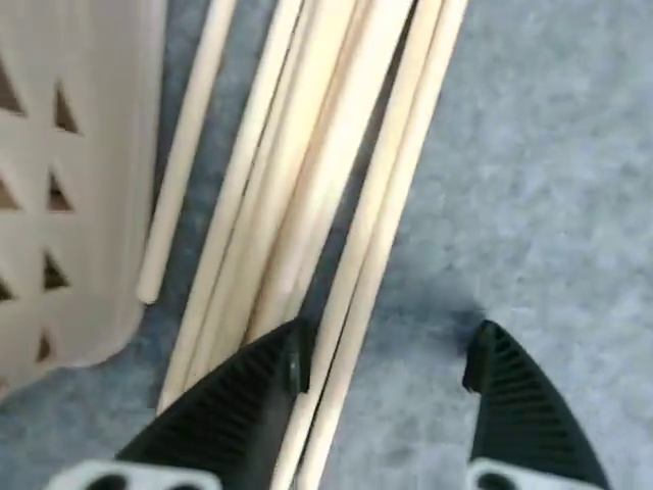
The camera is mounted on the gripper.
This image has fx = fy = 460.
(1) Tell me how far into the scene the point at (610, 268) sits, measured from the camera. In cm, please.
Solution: about 11.8cm
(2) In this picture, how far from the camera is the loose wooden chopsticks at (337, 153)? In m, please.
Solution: about 0.117m
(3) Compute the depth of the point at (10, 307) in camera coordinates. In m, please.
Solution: about 0.078m
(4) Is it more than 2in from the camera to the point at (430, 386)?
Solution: yes
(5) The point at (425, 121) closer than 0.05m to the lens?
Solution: no
